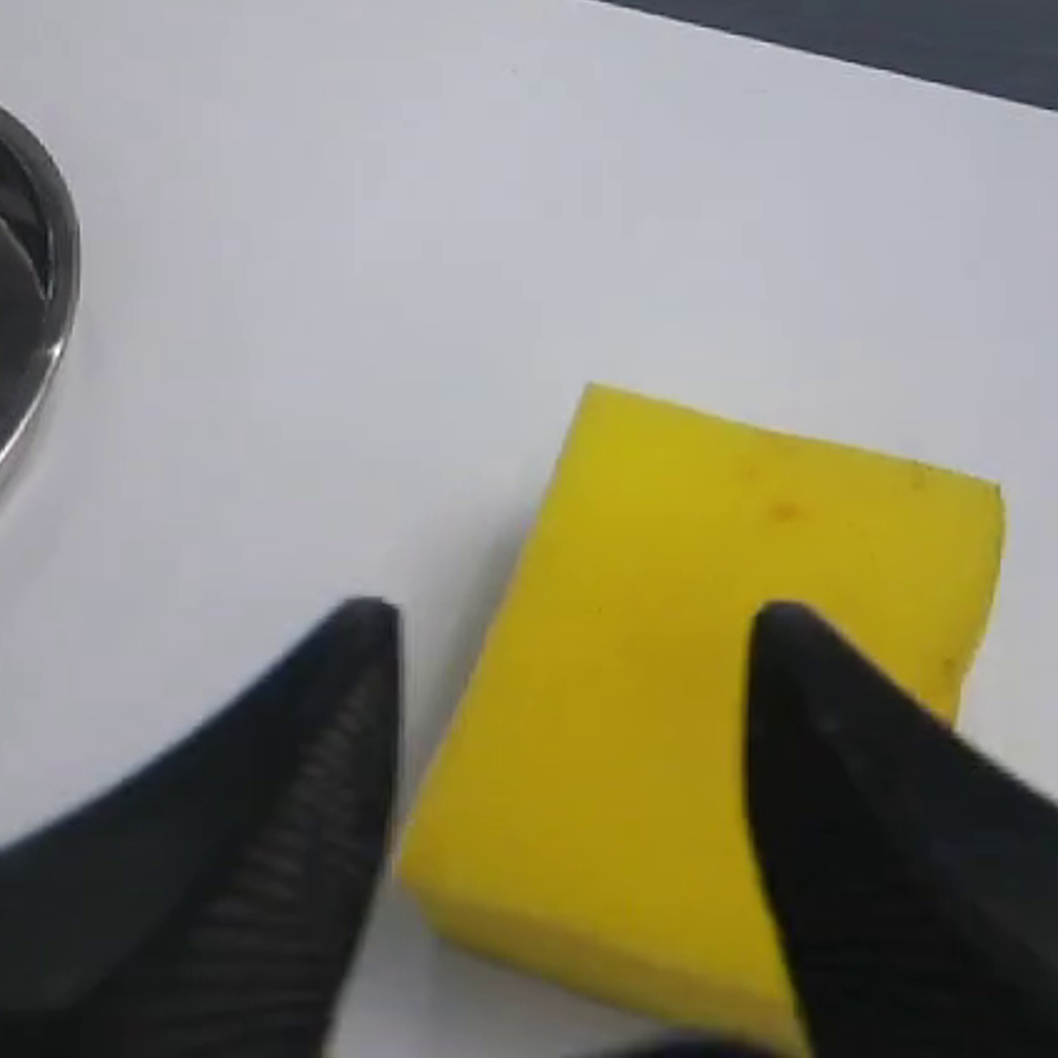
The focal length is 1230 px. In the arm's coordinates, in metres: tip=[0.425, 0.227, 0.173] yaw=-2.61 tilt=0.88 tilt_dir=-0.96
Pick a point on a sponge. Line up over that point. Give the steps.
Sponge: at (575, 847)
Spot straight below the gripper: (614, 930)
Gap right in the picture ≈ -0.008 m
Gap up in the picture ≈ 0.015 m
Picture right, in the arm's axes = (cos(yaw), sin(yaw)) = (cos(-2.61), sin(-2.61)) = (-0.862, -0.507)
Picture up, in the arm's axes = (-sin(yaw), cos(yaw)) = (0.507, -0.862)
Move = gap right * picture right + gap up * picture up = -0.008 * (-0.862, -0.507) + 0.015 * (0.507, -0.862) = (0.015, -0.009) m
Target = tip + move = (0.425, 0.227) + (0.015, -0.009) = (0.440, 0.218) m
Distance to move = sqrt(0.015^2 + (-0.009)^2) = 0.017 m
Lined up to begin with (within 0.02 m)? 0.017 < 0.02, so yes
